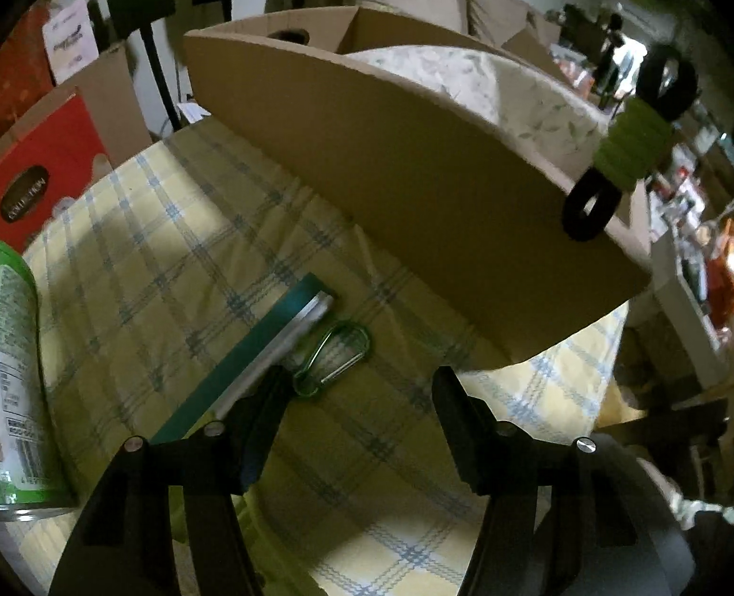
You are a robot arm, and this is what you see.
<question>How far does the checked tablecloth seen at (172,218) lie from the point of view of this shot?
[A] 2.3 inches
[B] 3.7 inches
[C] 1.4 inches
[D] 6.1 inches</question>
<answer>D</answer>
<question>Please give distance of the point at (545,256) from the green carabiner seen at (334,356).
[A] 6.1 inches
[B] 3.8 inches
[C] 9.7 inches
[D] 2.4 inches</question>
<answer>B</answer>
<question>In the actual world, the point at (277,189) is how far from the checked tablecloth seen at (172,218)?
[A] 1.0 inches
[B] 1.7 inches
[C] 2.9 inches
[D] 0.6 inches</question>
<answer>C</answer>
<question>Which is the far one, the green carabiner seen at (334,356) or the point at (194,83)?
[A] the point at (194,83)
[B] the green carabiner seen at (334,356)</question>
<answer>A</answer>
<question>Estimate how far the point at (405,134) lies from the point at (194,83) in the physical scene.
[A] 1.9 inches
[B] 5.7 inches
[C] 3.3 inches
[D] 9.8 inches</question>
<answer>D</answer>
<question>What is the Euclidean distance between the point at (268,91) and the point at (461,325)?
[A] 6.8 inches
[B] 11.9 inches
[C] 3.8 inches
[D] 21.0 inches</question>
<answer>A</answer>
